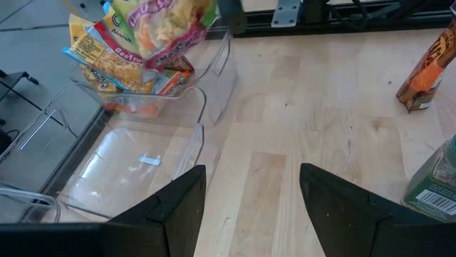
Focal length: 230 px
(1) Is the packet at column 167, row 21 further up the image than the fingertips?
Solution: yes
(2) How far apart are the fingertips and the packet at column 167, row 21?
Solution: around 0.269 m
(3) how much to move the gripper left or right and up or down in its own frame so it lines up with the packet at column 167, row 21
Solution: left: 0.093 m, up: 0.088 m
